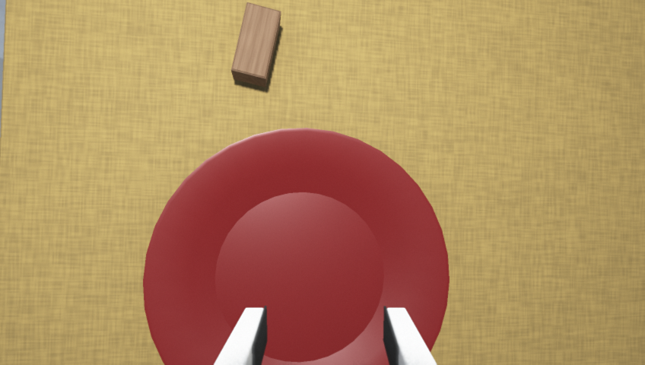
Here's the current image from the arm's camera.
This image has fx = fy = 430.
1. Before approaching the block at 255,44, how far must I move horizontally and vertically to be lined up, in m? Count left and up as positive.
0.056, 0.117
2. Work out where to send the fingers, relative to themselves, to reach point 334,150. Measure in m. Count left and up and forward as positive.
-0.008, 0.030, 0.251
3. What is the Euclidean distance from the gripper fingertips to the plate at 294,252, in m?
0.251
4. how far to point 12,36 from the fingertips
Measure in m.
0.377
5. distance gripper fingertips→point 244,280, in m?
0.256
